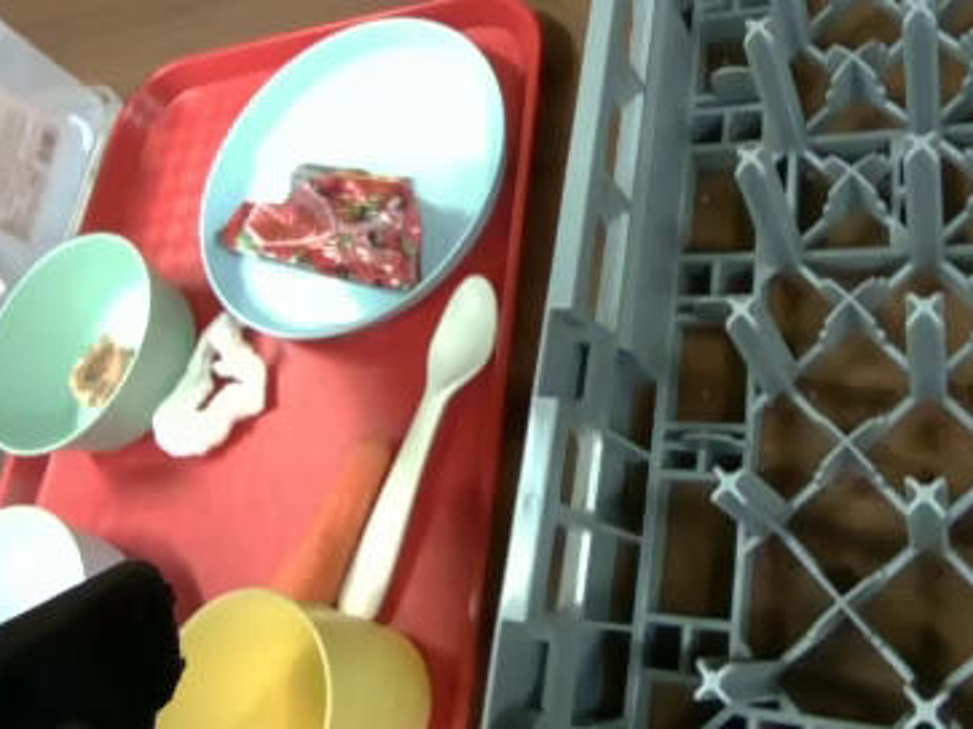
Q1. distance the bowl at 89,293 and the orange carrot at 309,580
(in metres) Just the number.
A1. 0.225

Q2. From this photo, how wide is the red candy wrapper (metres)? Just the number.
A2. 0.052

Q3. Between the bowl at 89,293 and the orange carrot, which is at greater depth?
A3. bowl

